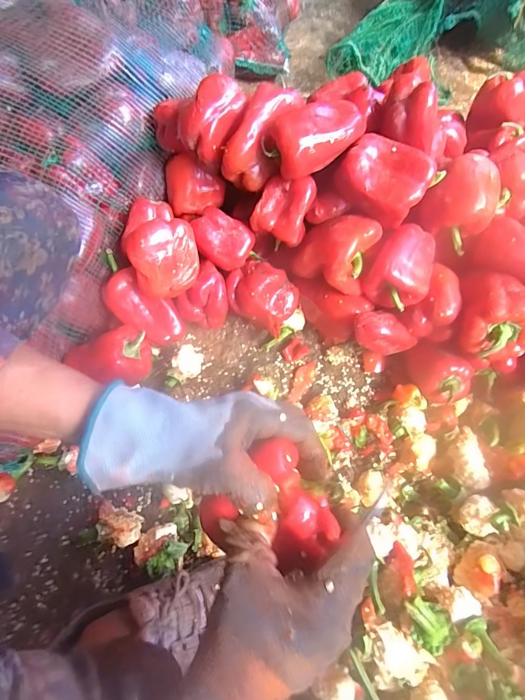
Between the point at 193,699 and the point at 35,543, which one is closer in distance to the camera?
the point at 193,699

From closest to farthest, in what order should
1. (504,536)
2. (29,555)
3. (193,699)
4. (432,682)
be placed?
1. (193,699)
2. (432,682)
3. (504,536)
4. (29,555)

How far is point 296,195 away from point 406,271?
0.15 metres

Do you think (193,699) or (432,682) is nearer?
(193,699)

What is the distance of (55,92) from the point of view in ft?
1.39

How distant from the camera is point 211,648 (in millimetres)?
207

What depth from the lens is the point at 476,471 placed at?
408 mm

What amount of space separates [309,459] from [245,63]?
0.68 metres

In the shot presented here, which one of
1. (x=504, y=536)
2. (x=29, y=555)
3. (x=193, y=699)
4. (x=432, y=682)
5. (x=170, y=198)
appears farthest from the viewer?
(x=170, y=198)

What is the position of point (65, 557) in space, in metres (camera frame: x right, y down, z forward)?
(-0.220, 0.232, 0.427)

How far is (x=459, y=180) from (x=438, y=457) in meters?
0.30

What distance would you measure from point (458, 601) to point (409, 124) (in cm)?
45.6

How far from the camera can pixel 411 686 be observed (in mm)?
335

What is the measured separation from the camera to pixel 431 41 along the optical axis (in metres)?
0.60

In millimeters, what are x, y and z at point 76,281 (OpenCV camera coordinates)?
(-230, -85, 472)

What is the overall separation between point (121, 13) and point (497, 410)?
2.039ft

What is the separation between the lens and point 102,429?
0.738ft

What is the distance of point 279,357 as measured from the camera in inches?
21.19

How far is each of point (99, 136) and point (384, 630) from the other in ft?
1.97

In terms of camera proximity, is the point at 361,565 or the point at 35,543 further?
the point at 35,543

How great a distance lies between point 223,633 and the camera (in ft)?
0.69

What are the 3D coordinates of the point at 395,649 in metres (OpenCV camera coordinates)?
(0.118, 0.265, 0.339)

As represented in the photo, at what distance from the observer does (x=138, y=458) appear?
0.743ft
